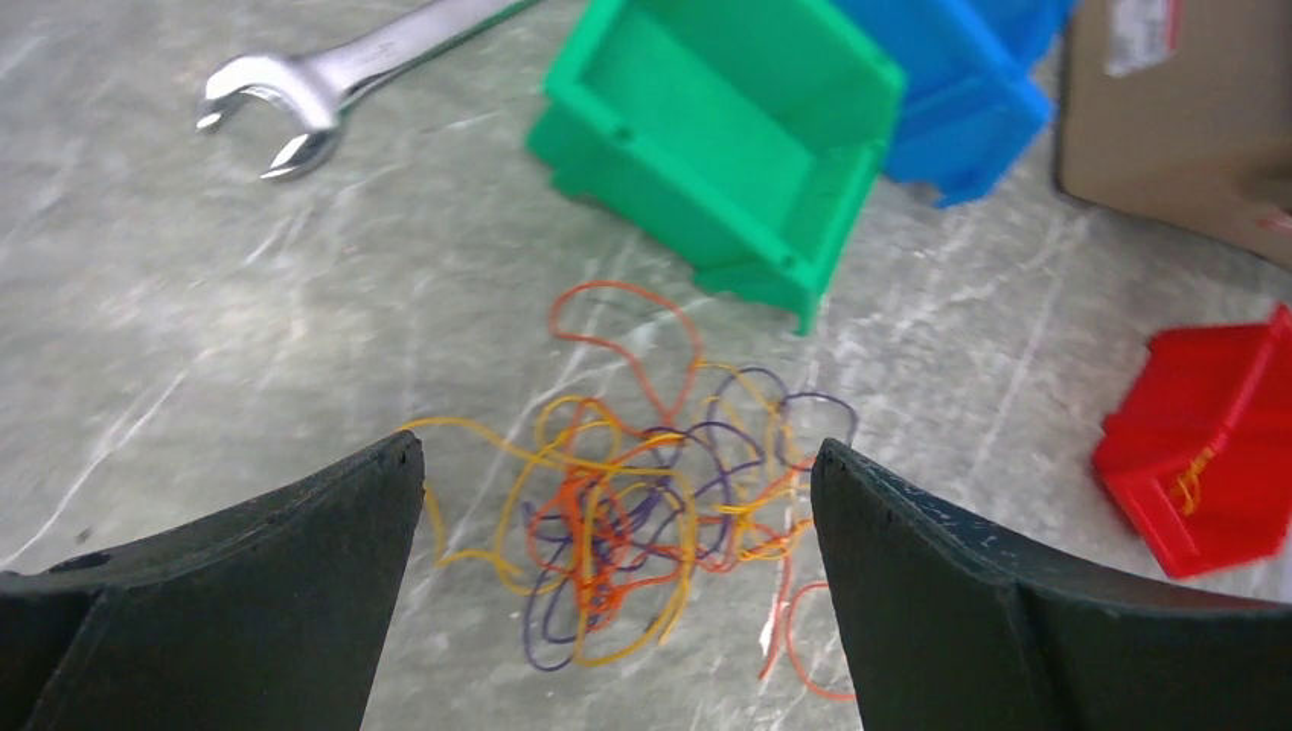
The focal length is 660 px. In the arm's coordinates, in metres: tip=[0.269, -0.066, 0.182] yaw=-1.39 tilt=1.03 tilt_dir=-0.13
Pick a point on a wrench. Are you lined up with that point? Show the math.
Wrench: at (311, 84)
Going straight down, the gripper lands at: (464, 429)
Offset right in the image: about -0.069 m
Offset up in the image: about 0.142 m
Image right, in the arm's axes = (cos(yaw), sin(yaw)) = (cos(-1.39), sin(-1.39)) = (0.180, -0.984)
Image up, in the arm's axes = (-sin(yaw), cos(yaw)) = (0.984, 0.180)
Move = offset right * image right + offset up * image up = -0.069 * (0.180, -0.984) + 0.142 * (0.984, 0.180) = (0.127, 0.093) m
New position = tip + move = (0.269, -0.066) + (0.127, 0.093) = (0.396, 0.027) m
Length of the move = sqrt(0.127^2 + 0.093^2) = 0.157 m
Lined up (within 0.02 m)? 0.157 >= 0.02, so no
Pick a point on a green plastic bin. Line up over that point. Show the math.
Green plastic bin: at (715, 125)
Going straight down, the gripper lands at: (464, 429)
Offset right in the image: about 0.127 m
Offset up in the image: about 0.164 m
Image right, in the arm's axes = (cos(yaw), sin(yaw)) = (cos(-1.39), sin(-1.39)) = (0.180, -0.984)
Image up, in the arm's axes = (-sin(yaw), cos(yaw)) = (0.984, 0.180)
Move = offset right * image right + offset up * image up = 0.127 * (0.180, -0.984) + 0.164 * (0.984, 0.180) = (0.184, -0.095) m
New position = tip + move = (0.269, -0.066) + (0.184, -0.095) = (0.453, -0.161) m
Length of the move = sqrt(0.184^2 + (-0.095)^2) = 0.207 m
Lined up already (within 0.02 m)? 0.207 >= 0.02, so no
